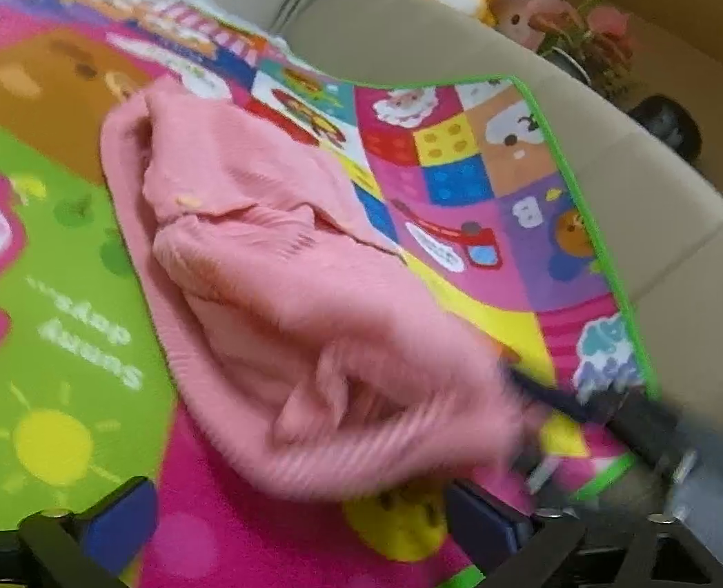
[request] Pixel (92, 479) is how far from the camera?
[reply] Approximately 130 mm.
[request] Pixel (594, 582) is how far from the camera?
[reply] Approximately 80 mm.
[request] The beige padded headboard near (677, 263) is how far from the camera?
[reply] Approximately 524 mm.
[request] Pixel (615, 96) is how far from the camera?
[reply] Approximately 1167 mm.
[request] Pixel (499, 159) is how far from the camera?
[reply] Approximately 732 mm.
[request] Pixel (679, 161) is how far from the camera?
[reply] Approximately 573 mm.
